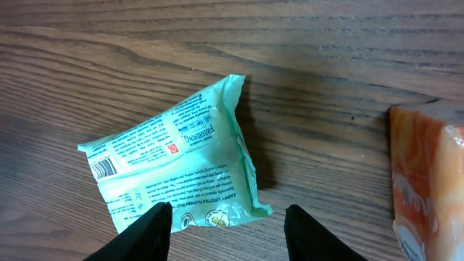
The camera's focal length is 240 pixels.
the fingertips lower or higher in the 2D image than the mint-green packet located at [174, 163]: lower
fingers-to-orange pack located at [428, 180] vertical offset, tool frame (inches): up: 0.8
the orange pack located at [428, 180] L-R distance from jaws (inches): right: 2.7
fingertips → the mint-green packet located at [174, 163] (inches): 2.0
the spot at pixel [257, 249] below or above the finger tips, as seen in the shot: below
